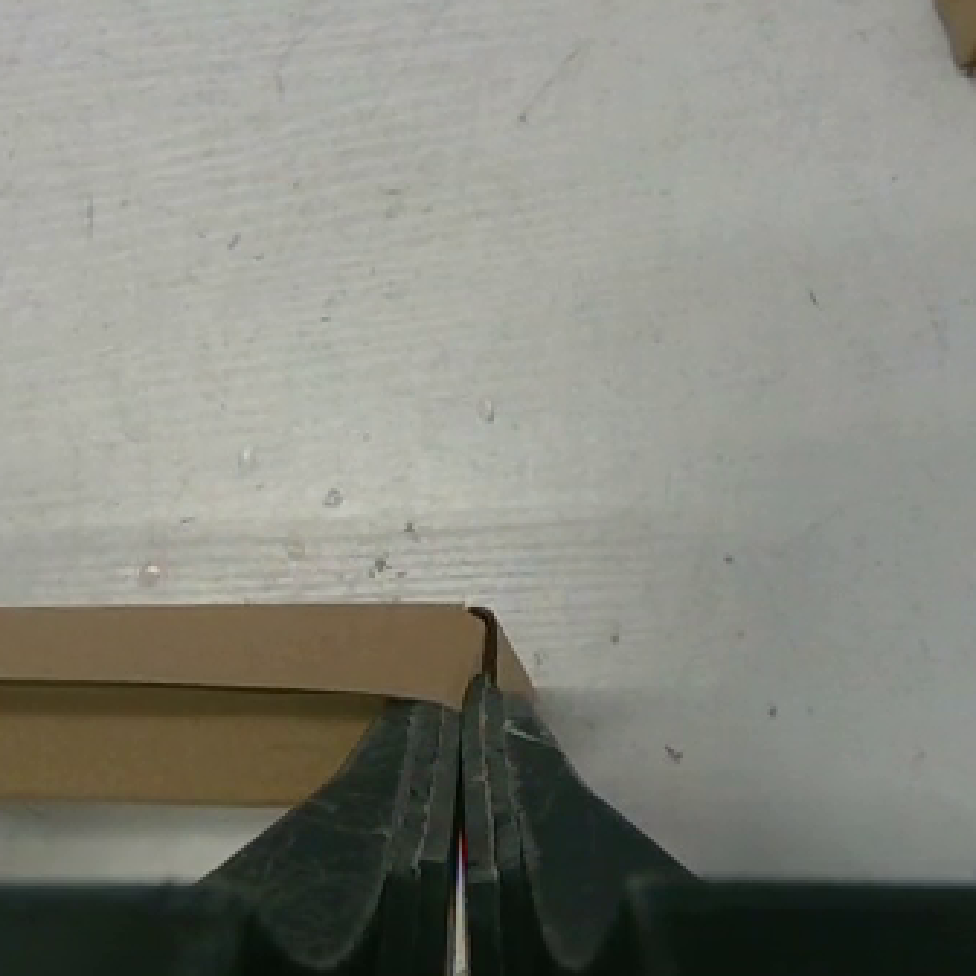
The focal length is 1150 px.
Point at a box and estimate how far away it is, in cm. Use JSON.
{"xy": [230, 704], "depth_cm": 15.4}
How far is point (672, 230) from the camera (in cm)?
24.5
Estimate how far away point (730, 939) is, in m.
0.03
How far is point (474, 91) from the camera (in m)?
0.26
